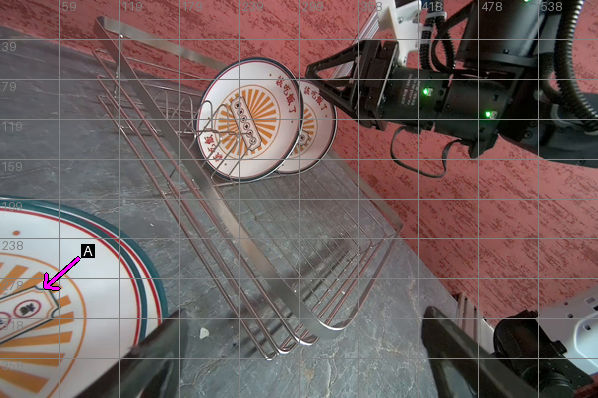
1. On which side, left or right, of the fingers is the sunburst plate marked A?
Left
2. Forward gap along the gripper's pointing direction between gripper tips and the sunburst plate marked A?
5.7 cm
